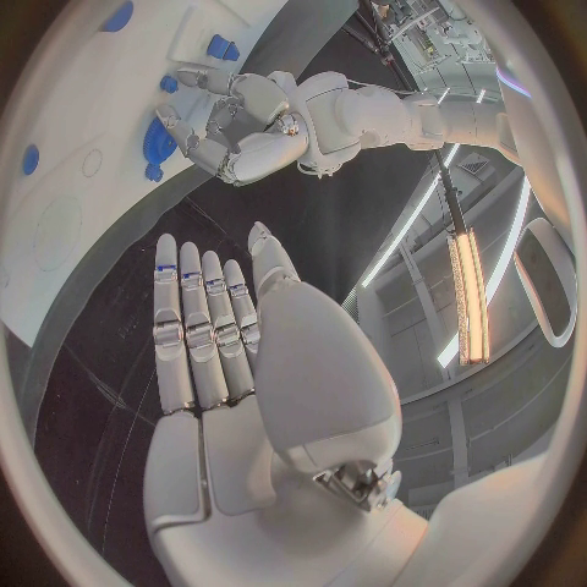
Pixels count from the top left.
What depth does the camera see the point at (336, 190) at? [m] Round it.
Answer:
Around 0.79 meters.
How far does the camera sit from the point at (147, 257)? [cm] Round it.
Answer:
The camera is 59 centimeters from the point at (147, 257).
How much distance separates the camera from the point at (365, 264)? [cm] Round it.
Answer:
Estimated at 103 centimeters.
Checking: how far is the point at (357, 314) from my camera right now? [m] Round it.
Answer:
The point at (357, 314) sits about 1.79 meters away.
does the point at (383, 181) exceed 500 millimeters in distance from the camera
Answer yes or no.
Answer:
Yes
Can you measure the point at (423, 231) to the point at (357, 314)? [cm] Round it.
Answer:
They're about 222 centimeters apart.
